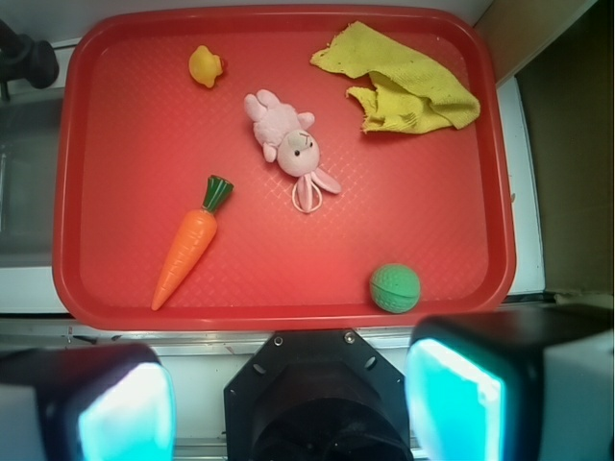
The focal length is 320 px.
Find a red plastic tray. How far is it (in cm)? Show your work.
Position in the image: (115, 143)
Endpoints: (58, 171), (505, 164)
Apparent size = √((505 − 58)² + (171 − 164)²) = 447 px
Physical size ≈ 42.1 cm
Distance = focal length × physical size ÷ apparent size = 320 × 42.1 ÷ 447 = 30.1 cm
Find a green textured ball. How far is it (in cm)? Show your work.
Position in the image: (395, 288)
Endpoints: (370, 289), (420, 289)
Apparent size = 420 − 370 = 50 px
Physical size ≈ 4.1 cm
Distance = focal length × physical size ÷ apparent size = 320 × 4.1 ÷ 50 = 26.2 cm
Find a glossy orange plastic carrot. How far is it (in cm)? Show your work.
Position in the image: (186, 254)
Endpoints: (157, 309), (223, 179)
Apparent size = √((223 − 157)² + (309 − 179)²) = 146 px
Physical size ≈ 12.9 cm
Distance = focal length × physical size ÷ apparent size = 320 × 12.9 ÷ 146 = 28.3 cm
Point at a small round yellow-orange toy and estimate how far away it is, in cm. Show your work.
Position in the image: (205, 66)
Endpoints: (190, 56), (217, 77)
Apparent size = √((217 − 190)² + (77 − 56)²) = 34 px
Physical size ≈ 3.1 cm
Distance = focal length × physical size ÷ apparent size = 320 × 3.1 ÷ 34 = 29.2 cm
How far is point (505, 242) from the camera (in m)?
0.294
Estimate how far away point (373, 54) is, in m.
0.300
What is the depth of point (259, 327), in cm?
27.4
